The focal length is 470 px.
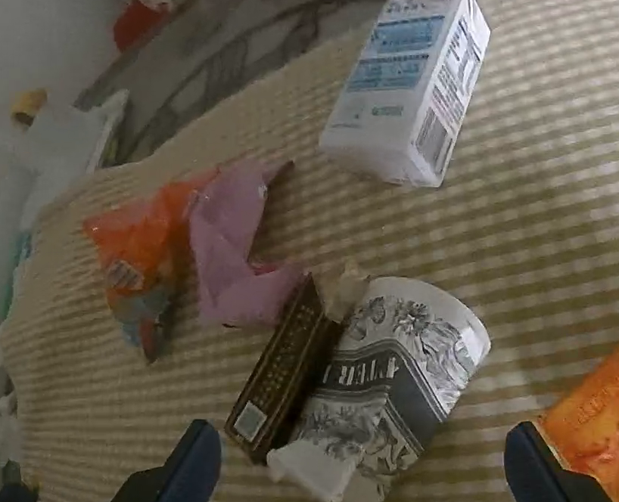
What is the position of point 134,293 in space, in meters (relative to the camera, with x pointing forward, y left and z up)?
(0.271, 0.108, -0.024)

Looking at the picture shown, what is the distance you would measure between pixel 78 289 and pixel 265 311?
0.26 m

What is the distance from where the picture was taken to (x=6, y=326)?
443mm

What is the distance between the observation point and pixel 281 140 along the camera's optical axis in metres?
0.30

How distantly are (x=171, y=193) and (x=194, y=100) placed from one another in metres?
0.15

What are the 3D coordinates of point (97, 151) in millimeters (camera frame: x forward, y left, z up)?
(465, 232, 113)

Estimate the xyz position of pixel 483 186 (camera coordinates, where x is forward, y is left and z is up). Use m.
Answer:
(0.201, -0.078, 0.031)

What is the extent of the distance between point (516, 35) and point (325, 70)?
0.13 m

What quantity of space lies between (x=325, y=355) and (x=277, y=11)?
0.36 metres

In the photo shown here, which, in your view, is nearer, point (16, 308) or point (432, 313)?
point (432, 313)

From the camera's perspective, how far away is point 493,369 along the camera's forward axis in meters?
0.17

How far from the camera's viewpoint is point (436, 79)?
0.651 ft

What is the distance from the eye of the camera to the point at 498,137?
206 mm

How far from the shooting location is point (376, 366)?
0.461ft

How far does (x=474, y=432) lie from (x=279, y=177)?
19.1 centimetres

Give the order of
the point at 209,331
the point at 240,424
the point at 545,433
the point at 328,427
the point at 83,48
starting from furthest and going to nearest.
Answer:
the point at 83,48, the point at 209,331, the point at 240,424, the point at 328,427, the point at 545,433

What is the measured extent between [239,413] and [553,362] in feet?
0.41

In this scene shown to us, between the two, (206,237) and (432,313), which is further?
(206,237)

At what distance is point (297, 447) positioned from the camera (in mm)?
135

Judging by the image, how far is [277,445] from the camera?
16.2 centimetres

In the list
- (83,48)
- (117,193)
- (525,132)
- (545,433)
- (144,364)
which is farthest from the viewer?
(83,48)

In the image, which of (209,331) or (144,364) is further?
(144,364)

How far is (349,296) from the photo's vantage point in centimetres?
16.6
